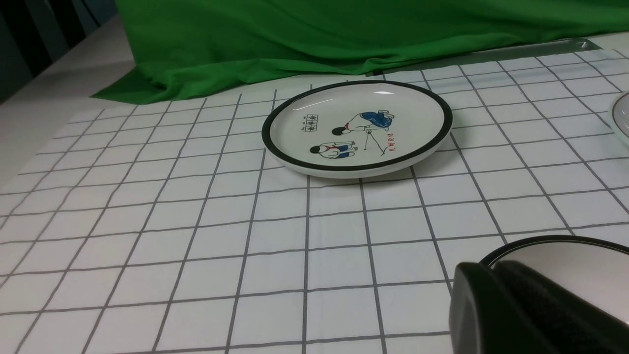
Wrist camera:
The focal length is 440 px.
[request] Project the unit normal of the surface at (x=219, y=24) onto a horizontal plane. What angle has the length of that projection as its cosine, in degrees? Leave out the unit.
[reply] 1
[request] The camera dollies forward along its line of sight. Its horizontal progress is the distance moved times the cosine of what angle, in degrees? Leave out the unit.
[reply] 35
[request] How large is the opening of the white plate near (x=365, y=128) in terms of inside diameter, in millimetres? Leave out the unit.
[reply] 178
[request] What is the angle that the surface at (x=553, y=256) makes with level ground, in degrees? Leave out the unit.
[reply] 66
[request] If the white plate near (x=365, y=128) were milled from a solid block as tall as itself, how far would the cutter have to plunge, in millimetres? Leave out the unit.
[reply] 18
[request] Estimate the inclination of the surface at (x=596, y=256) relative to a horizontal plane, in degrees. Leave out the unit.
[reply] 61
